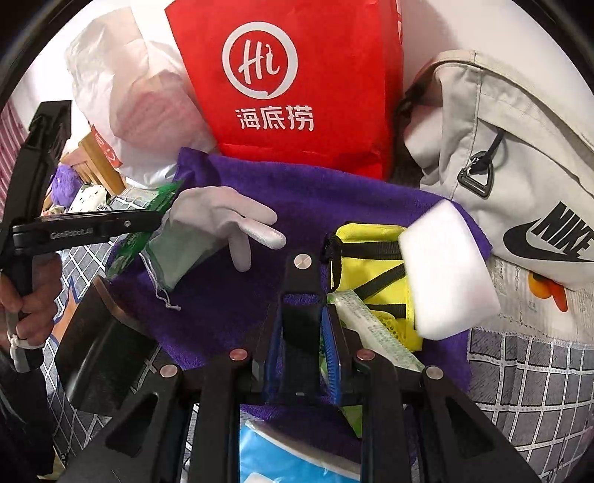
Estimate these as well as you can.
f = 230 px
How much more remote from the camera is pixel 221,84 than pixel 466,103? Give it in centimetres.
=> 6.8
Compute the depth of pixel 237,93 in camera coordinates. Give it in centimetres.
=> 19.0
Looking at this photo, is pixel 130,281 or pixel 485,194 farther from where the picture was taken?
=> pixel 130,281
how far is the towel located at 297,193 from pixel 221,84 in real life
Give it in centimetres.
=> 15.5
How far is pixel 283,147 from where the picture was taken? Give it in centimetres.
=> 22.9
